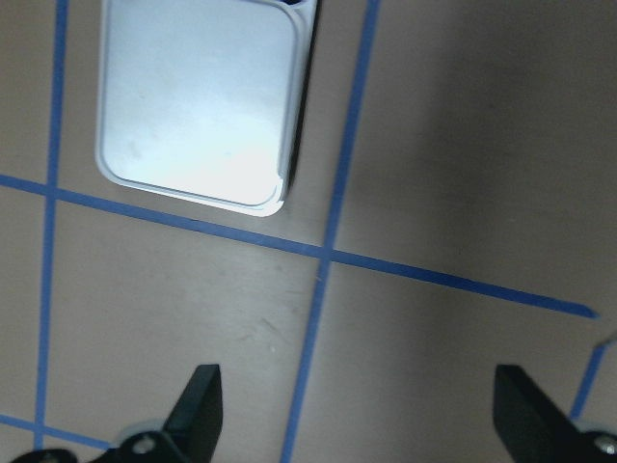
What's the range from the camera to the scale seen at (198, 101), in centimeters? -> around 35.2cm
what's the real distance pixel (228, 124) to the scale seen at (198, 101)
I need it in centimeters. -> around 2.9cm
Is pixel (565, 199) or pixel (7, 393) the nearer one? -> pixel (565, 199)
